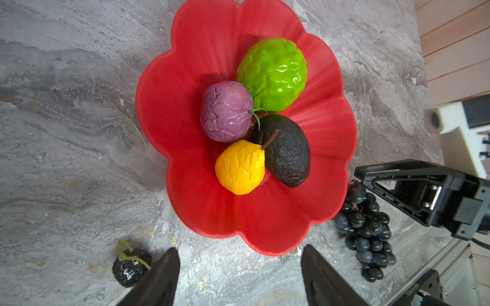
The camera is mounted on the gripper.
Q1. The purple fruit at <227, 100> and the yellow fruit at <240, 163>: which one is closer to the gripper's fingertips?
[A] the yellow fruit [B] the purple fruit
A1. [A] the yellow fruit

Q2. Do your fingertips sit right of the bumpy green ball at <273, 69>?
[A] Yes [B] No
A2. [B] No

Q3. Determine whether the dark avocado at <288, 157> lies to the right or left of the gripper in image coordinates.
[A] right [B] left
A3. [A] right

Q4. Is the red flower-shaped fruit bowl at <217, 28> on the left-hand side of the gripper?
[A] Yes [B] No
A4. [A] Yes

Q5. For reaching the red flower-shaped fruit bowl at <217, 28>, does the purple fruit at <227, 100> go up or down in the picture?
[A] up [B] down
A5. [A] up

